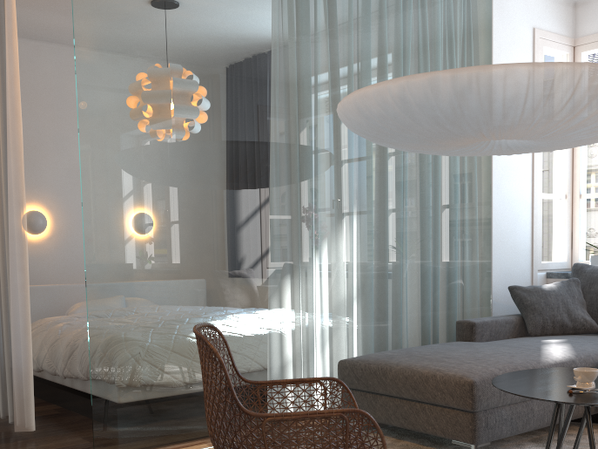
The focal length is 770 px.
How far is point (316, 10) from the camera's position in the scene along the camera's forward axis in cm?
440

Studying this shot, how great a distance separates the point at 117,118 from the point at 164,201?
431mm

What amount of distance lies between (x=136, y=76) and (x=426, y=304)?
2253 millimetres

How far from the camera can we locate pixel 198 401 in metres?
3.83

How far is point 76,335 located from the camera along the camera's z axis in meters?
4.72

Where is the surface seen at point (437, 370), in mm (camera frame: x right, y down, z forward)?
(665, 694, 3621)

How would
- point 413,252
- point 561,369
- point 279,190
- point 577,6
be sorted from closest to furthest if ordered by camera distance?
point 561,369 → point 279,190 → point 413,252 → point 577,6

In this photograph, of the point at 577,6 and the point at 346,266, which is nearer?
the point at 346,266

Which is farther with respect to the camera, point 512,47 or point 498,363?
point 512,47

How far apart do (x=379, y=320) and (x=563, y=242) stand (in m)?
20.2

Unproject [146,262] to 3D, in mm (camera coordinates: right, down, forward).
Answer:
(-723, 185, 3707)

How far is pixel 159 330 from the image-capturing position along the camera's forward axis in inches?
147

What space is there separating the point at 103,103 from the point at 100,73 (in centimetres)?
13

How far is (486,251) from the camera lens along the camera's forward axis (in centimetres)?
521

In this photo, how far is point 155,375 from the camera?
370 centimetres

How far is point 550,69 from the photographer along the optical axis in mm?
2785

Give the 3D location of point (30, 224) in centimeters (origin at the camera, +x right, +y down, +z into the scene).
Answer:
(-224, 1, 658)

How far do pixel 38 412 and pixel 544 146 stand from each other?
136 inches

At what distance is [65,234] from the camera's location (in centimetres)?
686

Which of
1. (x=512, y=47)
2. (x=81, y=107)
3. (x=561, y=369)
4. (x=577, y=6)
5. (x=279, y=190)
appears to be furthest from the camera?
(x=577, y=6)

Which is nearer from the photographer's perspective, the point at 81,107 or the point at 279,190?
the point at 81,107

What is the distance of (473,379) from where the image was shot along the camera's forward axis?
340 centimetres

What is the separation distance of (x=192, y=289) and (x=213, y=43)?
4.01ft
